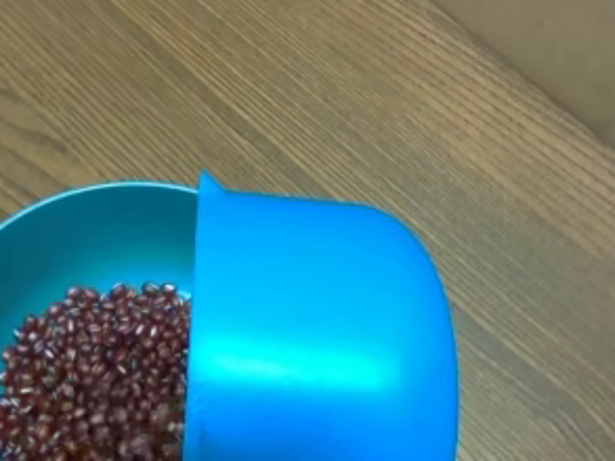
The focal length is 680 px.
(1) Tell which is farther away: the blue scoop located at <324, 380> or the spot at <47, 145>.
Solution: spot at <47, 145>
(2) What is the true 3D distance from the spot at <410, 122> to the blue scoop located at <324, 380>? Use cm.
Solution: 36.2
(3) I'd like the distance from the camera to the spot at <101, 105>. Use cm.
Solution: 40.5
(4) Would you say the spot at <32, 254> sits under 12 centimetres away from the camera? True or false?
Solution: False.
